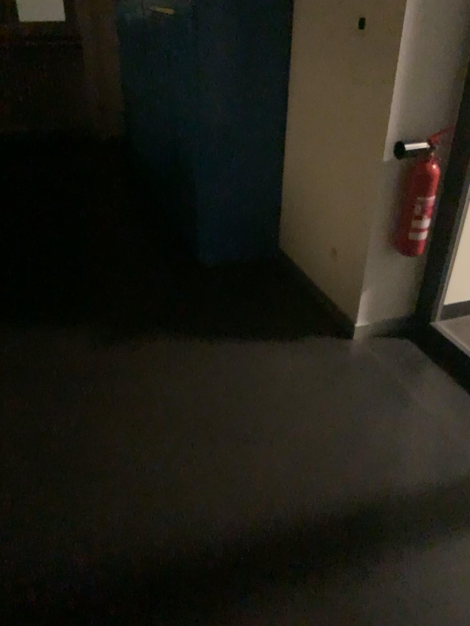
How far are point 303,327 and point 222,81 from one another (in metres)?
1.30

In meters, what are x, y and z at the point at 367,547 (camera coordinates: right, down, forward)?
(0.40, 0.72, 1.57)

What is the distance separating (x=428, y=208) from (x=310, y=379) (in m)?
0.89

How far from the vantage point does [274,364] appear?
2334 millimetres

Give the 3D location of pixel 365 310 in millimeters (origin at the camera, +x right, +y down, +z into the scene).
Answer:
(619, 21, 2490)

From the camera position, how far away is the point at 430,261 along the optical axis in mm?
2373

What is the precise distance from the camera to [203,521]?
1.64m

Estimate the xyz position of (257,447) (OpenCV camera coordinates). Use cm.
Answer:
(8, 51, 190)

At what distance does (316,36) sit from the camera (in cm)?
238

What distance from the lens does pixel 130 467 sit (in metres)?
1.82

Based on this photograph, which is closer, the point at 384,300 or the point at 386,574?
the point at 386,574

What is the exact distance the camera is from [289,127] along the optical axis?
2.82 m

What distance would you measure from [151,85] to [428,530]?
294 cm

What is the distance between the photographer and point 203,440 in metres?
1.93

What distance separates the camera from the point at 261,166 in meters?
2.95

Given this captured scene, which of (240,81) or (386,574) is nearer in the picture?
(386,574)

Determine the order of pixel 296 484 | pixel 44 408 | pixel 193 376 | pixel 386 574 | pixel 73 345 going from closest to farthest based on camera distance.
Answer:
pixel 386 574
pixel 296 484
pixel 44 408
pixel 193 376
pixel 73 345

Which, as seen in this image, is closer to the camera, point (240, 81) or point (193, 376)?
point (193, 376)

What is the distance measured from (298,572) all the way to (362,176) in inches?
60.8

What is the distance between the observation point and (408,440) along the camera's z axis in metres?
1.93

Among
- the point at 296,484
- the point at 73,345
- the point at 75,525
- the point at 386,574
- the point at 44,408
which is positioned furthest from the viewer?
the point at 73,345

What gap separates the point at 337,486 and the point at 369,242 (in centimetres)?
108

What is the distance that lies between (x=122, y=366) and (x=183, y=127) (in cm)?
145
